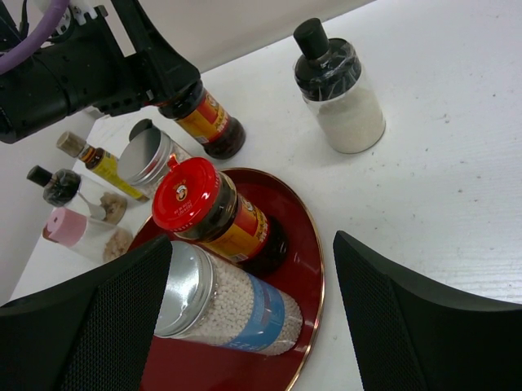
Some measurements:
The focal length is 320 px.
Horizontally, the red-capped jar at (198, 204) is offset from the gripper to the left.
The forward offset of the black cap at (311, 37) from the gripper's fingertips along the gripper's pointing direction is 7.4 inches.
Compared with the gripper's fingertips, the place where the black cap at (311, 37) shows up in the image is higher.
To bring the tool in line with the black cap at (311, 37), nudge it right.
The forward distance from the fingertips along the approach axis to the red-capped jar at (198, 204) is 2.8 inches.
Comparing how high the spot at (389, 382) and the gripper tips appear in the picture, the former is lower.
